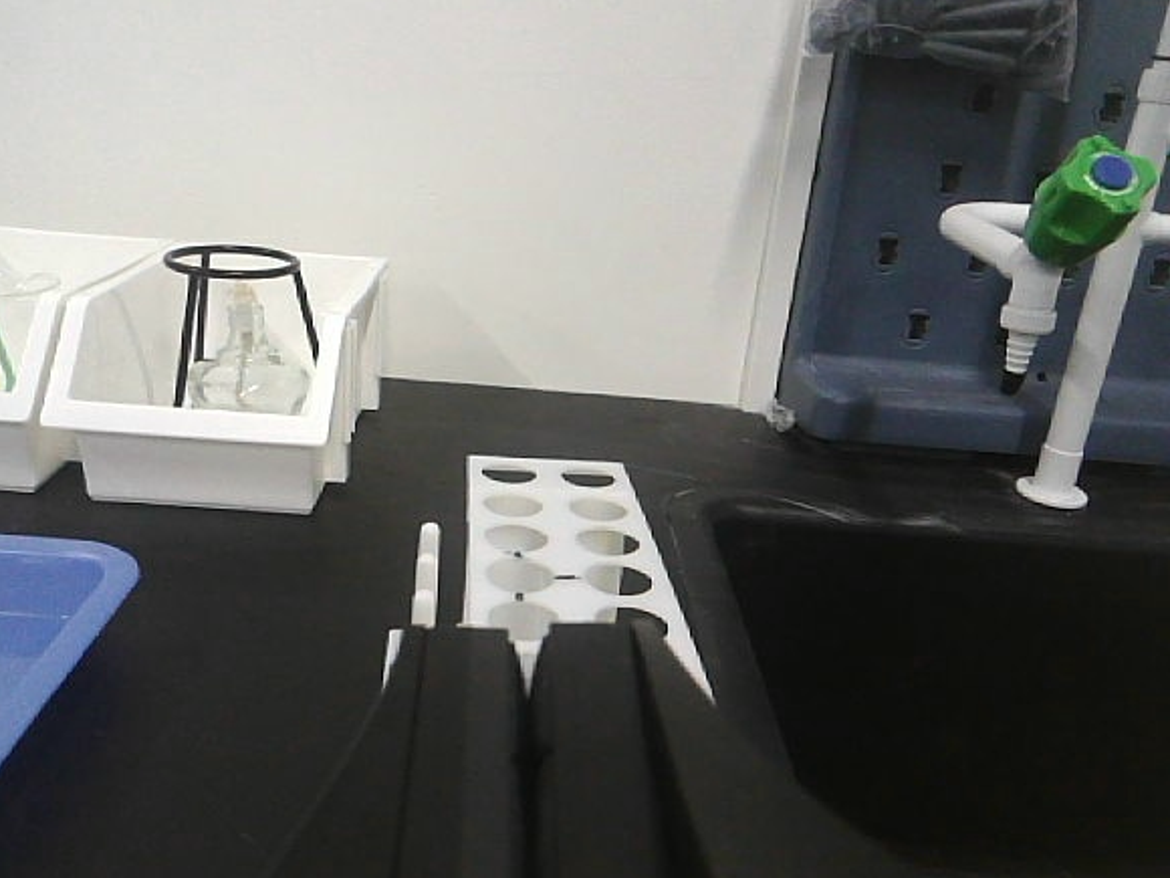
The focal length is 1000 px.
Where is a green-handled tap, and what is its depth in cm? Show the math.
Location: (1088, 200)
Opposite edges: (1051, 176), (1122, 233)
Apparent size = √((1122 - 1051)² + (233 - 176)²) = 91 px
Real size ≈ 3.9 cm
Depth = focal length × real size / apparent size = 1000 × 3.9 / 91 = 42.9 cm
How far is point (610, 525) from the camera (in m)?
0.379
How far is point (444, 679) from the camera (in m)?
0.102
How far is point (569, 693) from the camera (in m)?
0.102
